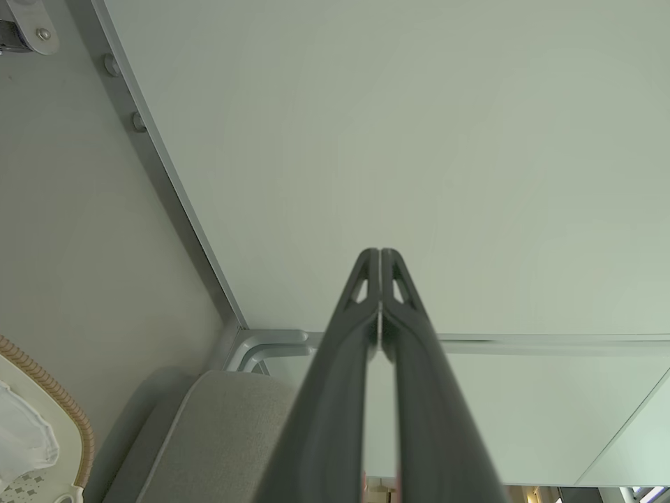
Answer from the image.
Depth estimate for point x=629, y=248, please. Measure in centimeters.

56.5 cm

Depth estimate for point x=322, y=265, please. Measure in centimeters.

73.5 cm

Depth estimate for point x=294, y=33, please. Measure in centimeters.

46.7 cm

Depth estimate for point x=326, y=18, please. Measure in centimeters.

44.7 cm

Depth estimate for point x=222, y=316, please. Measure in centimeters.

95.5 cm

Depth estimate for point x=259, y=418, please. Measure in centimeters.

60.8 cm

